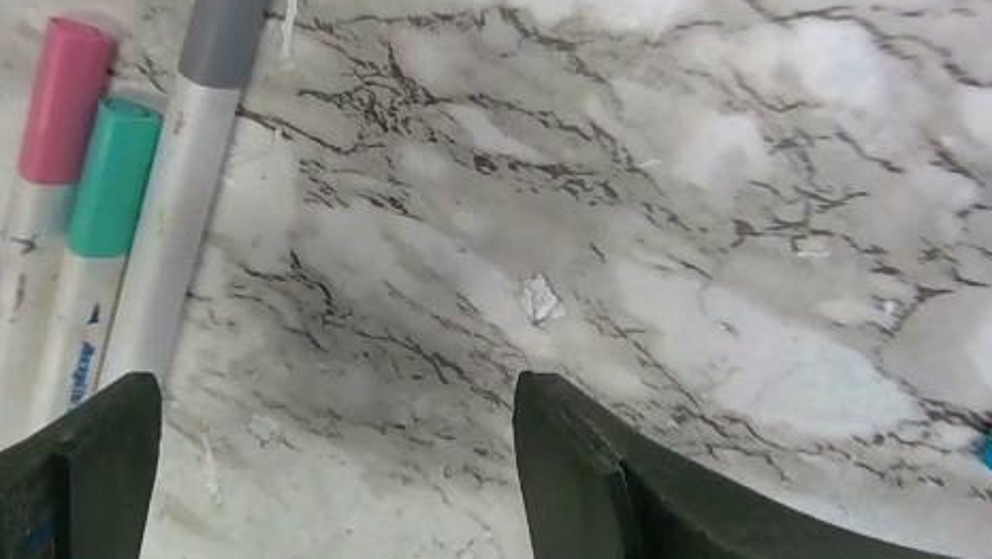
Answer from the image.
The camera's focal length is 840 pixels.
(1) What's the minimum gripper opening that fits around the green cap @ 126,131? Round it. Spell it out.
Solution: one centimetre
(2) how long the green cap @ 126,131 in real life
Round it. Spell it out.
Solution: three centimetres
(3) How far off is the green cap @ 126,131 from whoever took this picture? Round it. Spell it out.
Solution: sixteen centimetres
